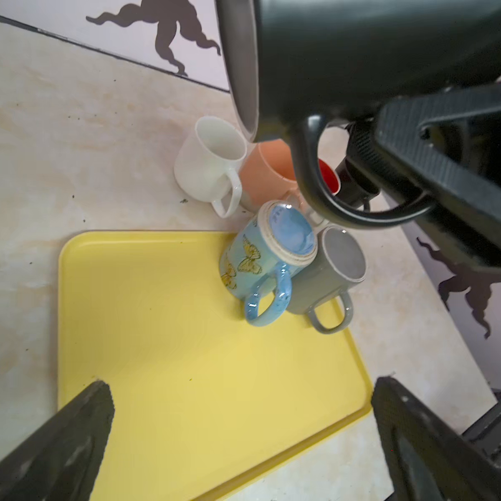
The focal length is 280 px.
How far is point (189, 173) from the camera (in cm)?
39.9
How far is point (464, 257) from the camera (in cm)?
12.1
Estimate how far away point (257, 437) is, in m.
0.308
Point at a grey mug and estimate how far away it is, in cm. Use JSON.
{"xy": [325, 278], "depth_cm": 34.3}
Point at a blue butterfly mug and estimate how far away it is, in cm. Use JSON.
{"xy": [252, 259], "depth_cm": 32.5}
